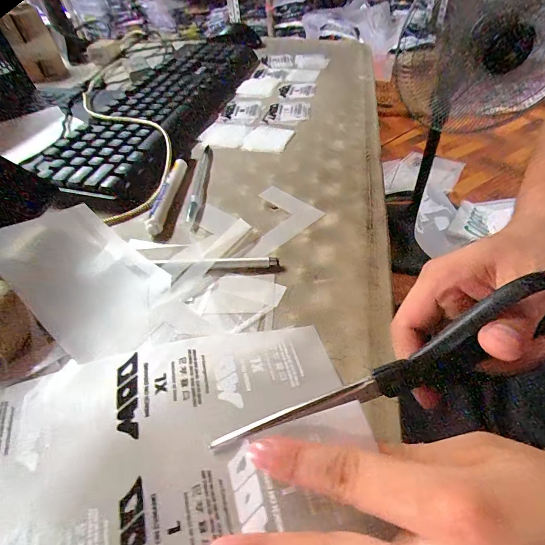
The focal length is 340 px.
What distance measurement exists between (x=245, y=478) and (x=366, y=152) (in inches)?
13.19

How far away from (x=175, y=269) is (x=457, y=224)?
4.580ft

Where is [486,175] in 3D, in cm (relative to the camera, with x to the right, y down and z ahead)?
(106.5, -48.3, 167.8)

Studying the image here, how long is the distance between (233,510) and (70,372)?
0.119m

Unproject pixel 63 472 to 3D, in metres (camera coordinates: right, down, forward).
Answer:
(-0.101, 0.097, 0.163)

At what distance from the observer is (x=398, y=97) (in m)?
2.205

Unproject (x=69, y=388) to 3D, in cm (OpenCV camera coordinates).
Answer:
(-11.3, 6.4, 18.7)

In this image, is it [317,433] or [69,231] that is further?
[69,231]

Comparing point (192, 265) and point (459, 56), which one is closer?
point (192, 265)

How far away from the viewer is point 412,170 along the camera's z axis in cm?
185.1

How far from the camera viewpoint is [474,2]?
2094 mm

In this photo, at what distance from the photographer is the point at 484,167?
1.716 m

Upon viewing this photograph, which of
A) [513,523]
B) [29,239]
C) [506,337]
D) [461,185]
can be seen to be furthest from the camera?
[461,185]

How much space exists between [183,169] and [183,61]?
0.958ft

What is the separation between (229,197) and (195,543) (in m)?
0.275

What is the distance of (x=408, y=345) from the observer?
18.3 centimetres

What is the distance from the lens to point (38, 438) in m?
0.174

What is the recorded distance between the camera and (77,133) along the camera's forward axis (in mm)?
401

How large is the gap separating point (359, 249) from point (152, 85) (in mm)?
422

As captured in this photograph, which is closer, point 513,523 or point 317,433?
point 513,523

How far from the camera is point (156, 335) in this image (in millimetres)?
228

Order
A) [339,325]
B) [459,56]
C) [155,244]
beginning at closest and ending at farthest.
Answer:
[339,325] < [155,244] < [459,56]

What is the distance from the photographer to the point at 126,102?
17.99 inches
